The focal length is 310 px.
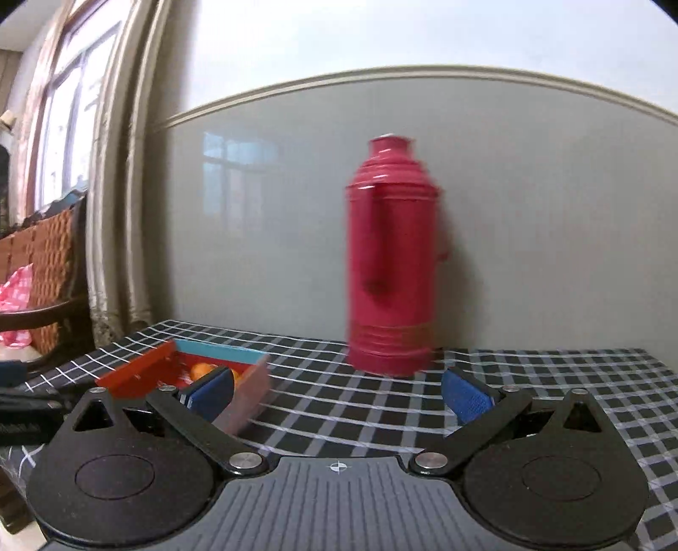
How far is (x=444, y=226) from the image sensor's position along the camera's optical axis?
0.54 m

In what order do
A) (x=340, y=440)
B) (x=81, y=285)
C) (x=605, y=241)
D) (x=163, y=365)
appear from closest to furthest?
1. (x=340, y=440)
2. (x=163, y=365)
3. (x=605, y=241)
4. (x=81, y=285)

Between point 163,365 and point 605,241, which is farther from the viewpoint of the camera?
point 605,241

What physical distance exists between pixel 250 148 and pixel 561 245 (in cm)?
66.9

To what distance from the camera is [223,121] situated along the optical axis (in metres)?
0.64

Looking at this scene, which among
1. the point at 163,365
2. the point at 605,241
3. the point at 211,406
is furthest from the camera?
the point at 605,241

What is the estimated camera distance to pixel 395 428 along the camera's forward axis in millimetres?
330

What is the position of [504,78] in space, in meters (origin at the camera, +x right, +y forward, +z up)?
(0.328, 0.448, 0.416)

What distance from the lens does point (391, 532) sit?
38mm

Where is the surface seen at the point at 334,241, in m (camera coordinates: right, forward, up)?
(-0.003, 0.611, 0.099)

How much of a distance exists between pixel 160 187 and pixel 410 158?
0.66m

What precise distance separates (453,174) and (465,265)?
16.6cm

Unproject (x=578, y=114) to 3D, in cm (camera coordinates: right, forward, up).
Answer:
(47.8, 41.2, 35.2)

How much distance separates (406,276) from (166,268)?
2.113ft

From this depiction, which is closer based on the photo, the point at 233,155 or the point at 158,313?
the point at 233,155

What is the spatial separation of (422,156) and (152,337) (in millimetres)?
664

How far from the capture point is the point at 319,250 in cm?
62.3

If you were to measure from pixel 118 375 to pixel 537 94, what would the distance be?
0.83 m

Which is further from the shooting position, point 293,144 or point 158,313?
point 158,313

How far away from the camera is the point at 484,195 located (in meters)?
0.51

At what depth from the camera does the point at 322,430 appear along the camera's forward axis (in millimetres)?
331

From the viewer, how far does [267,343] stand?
1.968 feet

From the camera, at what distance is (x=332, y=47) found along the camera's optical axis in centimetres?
55.0
